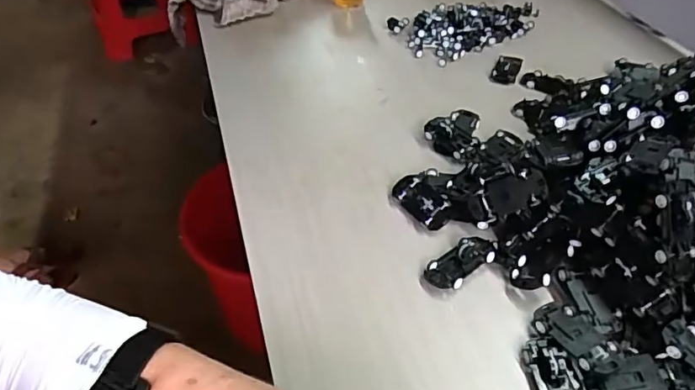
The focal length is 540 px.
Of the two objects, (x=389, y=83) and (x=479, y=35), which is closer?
(x=389, y=83)

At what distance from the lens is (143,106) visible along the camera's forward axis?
5.669 ft

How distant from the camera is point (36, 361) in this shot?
28.7cm

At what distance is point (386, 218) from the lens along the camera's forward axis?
0.484 m

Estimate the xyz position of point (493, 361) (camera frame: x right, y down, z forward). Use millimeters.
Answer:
(103, 117, 377)

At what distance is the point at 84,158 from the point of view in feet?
5.392

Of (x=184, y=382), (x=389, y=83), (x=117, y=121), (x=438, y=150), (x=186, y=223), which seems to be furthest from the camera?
(x=117, y=121)

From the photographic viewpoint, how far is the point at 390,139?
0.571 m

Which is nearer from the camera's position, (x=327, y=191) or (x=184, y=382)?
(x=184, y=382)

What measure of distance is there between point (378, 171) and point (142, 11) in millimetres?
1758

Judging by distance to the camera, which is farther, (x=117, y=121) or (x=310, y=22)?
(x=117, y=121)

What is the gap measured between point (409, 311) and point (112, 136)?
149.7 centimetres

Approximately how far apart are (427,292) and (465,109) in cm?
24.5

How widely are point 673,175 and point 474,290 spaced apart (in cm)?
16.4

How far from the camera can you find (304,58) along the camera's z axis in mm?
704

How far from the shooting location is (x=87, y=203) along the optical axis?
149.8cm

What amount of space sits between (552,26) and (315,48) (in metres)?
0.353

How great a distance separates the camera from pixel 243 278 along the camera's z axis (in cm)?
91.0

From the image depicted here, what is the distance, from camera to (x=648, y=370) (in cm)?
35.7

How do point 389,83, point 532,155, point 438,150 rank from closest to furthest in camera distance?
1. point 532,155
2. point 438,150
3. point 389,83

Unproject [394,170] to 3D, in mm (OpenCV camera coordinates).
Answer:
(46, -24, 526)

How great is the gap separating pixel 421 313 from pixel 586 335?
117 millimetres

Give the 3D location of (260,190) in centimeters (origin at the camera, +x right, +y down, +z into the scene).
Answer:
(-8.3, -0.4, 51.7)
